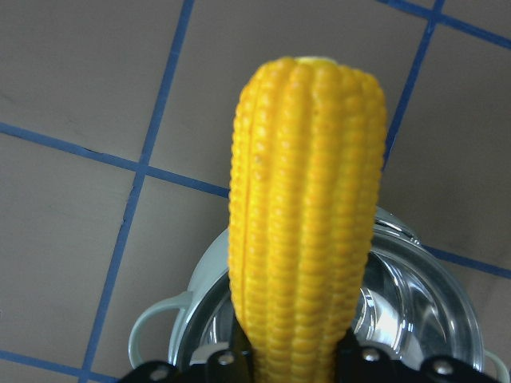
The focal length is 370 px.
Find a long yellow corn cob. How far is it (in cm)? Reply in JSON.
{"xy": [309, 136], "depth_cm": 10.3}
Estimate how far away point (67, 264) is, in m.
0.390
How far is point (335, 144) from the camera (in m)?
0.103
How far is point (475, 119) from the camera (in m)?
0.398
